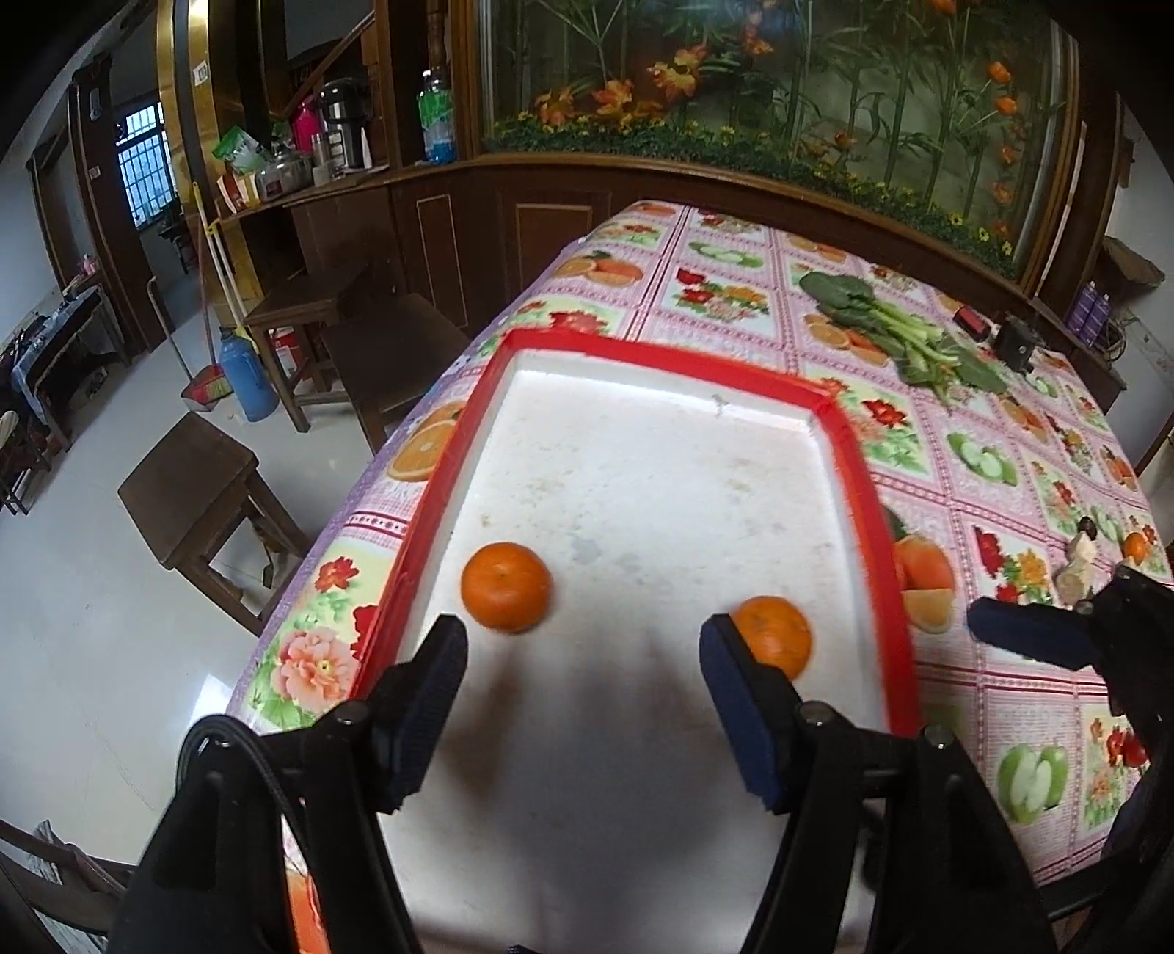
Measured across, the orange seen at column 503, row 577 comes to 3.3 cm.
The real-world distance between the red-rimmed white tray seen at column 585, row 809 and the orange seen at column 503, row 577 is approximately 8.8 cm.
